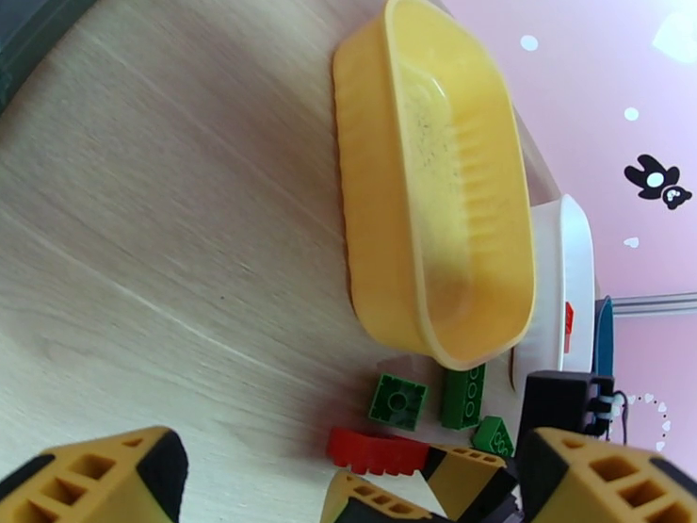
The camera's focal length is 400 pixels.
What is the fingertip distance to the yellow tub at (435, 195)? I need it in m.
0.254 meters

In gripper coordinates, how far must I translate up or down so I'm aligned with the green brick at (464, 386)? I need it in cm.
13.6 centimeters down

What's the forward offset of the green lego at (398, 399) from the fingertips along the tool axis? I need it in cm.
12.0 centimeters

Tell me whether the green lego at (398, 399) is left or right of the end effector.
Right

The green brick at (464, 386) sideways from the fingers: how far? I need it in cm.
9.0 centimeters right

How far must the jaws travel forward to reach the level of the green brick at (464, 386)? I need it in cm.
15.6 centimeters

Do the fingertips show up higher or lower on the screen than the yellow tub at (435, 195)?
Lower

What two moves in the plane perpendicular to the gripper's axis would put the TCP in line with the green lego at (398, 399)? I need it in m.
0.031 meters right, 0.107 meters down

